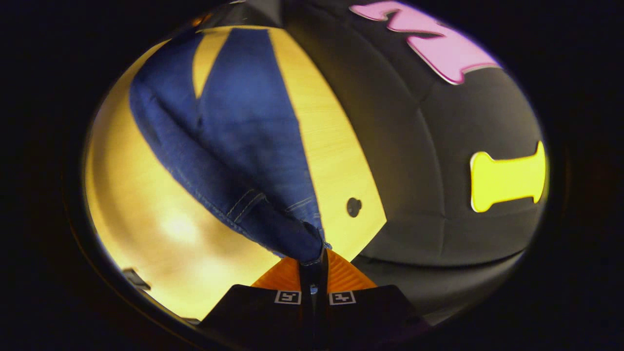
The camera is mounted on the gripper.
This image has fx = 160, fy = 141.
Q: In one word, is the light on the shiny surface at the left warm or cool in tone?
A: Warm
Q: What's the depth to point x=227, y=271 (cm)? Just the number.
A: 17.4
Q: Can you tell how far the jeans at x=243, y=146 is from the camera (cm)? Just the number.
A: 23.1
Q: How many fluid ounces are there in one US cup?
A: There are 8 US fluid ounces in one US cup.
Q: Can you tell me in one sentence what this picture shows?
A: A wide-angle view shows a gripper with orange fingers at the end of a piece of blue denim, which lies across a glossy yellowish surface next to a dark panel with pink and yellow letter-like shapes.
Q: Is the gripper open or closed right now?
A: The gripper looks mostly closed, with its orange fingers close together.
Q: Which one's further back, point x=334, y=107 or point x=424, y=167?
A: point x=334, y=107
Q: need distance point x=227, y=271 to the jeans at x=243, y=146
(Unit: cm) Just the number.
A: 23.2
